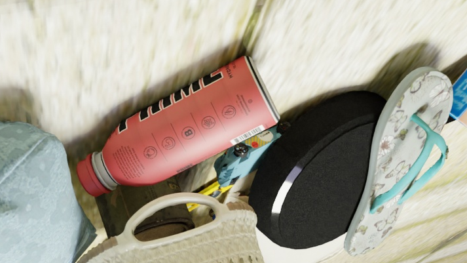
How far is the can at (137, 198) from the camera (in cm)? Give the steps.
Edge pixels: (103, 225), (186, 205)
True size ≈ 8.9 cm
Size in the image = sqrt((186 - 103)^2 + (225 - 205)^2) = 85 px
Focal length ≈ 600 px
Depth = focal length * true size / size in the image = 600 * 8.9 / 85 = 62.8 cm
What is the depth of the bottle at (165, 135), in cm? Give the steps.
Edge pixels: (79, 181), (265, 87)
True size ≈ 17.8 cm
Size in the image = sqrt((265 - 79)^2 + (181 - 87)^2) = 208 px
Depth = focal length * true size / size in the image = 600 * 17.8 / 208 = 51.3 cm
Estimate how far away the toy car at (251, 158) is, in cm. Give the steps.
Edge pixels: (216, 173), (289, 125)
True size ≈ 9.4 cm
Size in the image = sqrt((289 - 216)^2 + (173 - 125)^2) = 87 px
Depth = focal length * true size / size in the image = 600 * 9.4 / 87 = 64.8 cm
